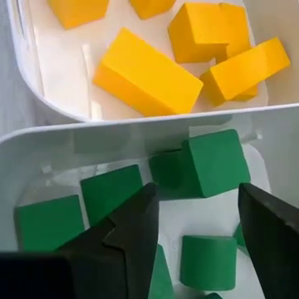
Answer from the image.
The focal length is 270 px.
The alignment correction needed for the green bin at column 6, row 162 in the end effector's frame is 72 mm left and 16 mm up.
The green bin at column 6, row 162 lies at roughly 100 mm from the camera.
